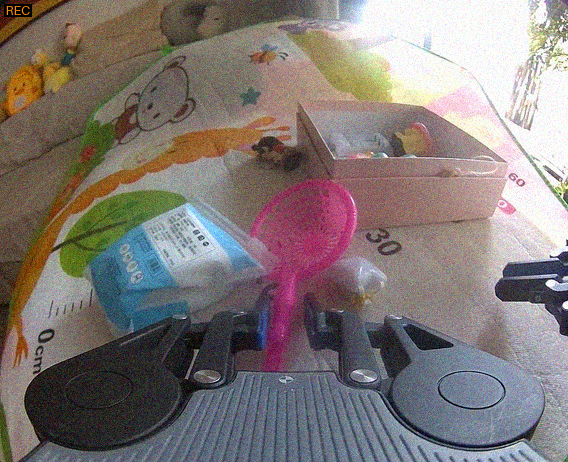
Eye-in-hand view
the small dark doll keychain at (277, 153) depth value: 309 mm
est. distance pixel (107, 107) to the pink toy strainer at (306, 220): 761 mm
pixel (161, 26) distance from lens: 818 mm
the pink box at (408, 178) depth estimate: 195 mm
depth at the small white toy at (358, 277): 144 mm
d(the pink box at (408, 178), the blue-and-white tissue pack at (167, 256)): 187 mm
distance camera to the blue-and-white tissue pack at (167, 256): 151 mm
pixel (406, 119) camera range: 346 mm
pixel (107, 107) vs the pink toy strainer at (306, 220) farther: pixel (107, 107)
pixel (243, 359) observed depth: 143 mm
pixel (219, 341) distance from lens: 76 mm
